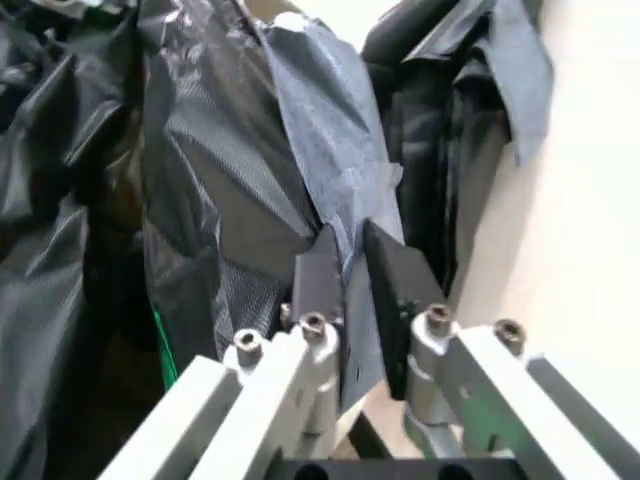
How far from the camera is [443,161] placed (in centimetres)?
32.6

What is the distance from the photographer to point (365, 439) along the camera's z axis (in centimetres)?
54.5

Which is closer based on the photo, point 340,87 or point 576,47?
point 340,87

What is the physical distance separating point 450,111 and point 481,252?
0.493 ft

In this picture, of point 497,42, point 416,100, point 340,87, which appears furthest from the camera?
point 416,100

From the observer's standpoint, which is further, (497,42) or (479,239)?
(479,239)

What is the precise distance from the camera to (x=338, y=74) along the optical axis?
0.145m

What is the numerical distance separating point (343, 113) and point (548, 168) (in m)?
0.307

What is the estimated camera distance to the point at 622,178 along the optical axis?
0.987 feet

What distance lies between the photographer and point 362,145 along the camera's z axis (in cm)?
14.6

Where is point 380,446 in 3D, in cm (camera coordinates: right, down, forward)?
(10.4, 24.6, 52.2)

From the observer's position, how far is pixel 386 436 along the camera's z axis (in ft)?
1.684

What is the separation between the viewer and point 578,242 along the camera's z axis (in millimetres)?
326

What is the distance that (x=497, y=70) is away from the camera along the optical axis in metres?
0.288

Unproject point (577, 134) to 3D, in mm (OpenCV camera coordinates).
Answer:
(264, -81, 325)

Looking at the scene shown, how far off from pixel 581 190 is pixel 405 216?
17.3cm

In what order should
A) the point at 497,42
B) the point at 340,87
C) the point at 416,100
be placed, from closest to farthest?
the point at 340,87 < the point at 497,42 < the point at 416,100

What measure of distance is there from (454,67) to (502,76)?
0.047 meters

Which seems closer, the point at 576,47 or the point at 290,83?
the point at 290,83

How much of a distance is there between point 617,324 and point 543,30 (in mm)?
236

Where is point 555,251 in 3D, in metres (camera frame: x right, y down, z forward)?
(0.253, 0.007, 0.341)

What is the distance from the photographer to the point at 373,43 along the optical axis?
0.394 meters

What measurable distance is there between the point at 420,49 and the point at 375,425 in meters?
0.421
